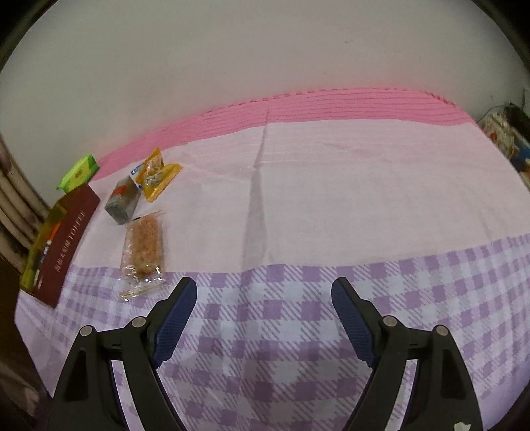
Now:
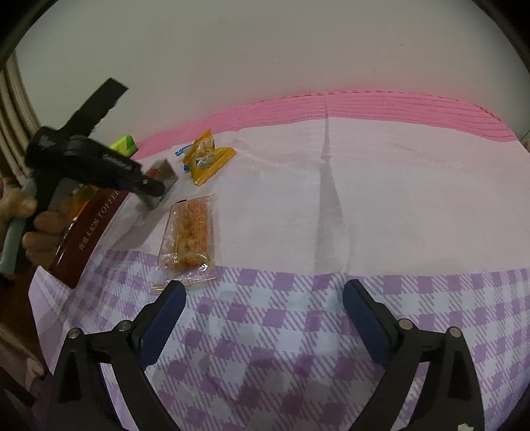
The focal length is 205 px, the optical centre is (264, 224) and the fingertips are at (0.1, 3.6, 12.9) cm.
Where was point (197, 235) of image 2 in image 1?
[148, 247]
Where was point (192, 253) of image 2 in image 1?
[146, 263]
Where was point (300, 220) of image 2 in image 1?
[237, 225]
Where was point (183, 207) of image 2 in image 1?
[137, 224]
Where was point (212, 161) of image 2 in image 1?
[161, 178]
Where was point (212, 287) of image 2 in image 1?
[164, 290]
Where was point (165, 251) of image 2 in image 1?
[125, 264]
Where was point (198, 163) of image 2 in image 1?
[149, 182]
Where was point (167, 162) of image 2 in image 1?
[131, 179]
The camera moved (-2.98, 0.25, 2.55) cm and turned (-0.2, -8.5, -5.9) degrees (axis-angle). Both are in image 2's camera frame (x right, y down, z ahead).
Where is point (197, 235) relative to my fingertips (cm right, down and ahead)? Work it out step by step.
In image 1: (148, 247)
Lens distortion: too large to triangulate
Depth by eye ≈ 15.9 cm
Right of the camera ≈ -5.4 cm
Down from the camera ≈ 0.9 cm
Offset = (right, down, depth) − fingertips = (-5.4, 0.9, 15.9) − (0.1, 3.6, 12.9) = (-5.5, -2.7, 3.0) cm
Is that point where the fingertips would close? no
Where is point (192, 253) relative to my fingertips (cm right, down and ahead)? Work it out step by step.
In image 1: (146, 263)
Lens distortion: too large to triangulate
Depth by eye ≈ 14.8 cm
Right of the camera ≈ -5.4 cm
Down from the camera ≈ 2.2 cm
Offset = (right, down, depth) − fingertips = (-5.4, 2.2, 14.8) − (0.1, 3.6, 12.9) = (-5.5, -1.4, 1.9) cm
Is that point where the fingertips would close? no
